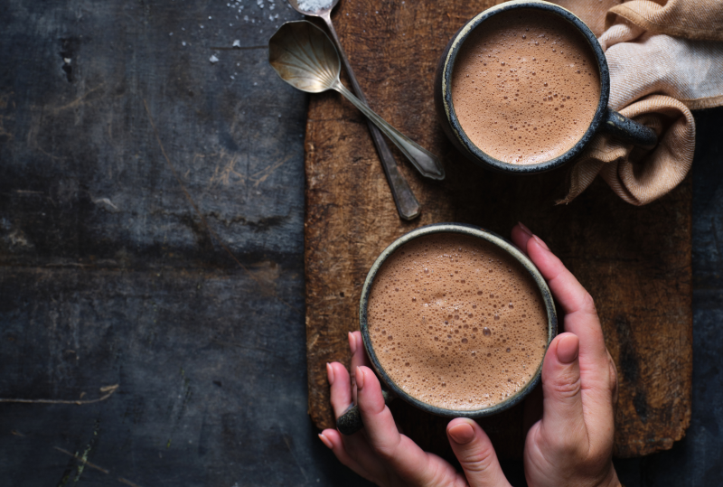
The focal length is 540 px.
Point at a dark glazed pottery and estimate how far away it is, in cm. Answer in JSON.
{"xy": [392, 388], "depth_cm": 27.2}
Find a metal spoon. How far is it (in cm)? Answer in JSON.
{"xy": [323, 75], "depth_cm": 31.7}
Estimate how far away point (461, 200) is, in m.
0.314
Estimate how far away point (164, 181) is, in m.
0.363
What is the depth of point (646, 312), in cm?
31.8
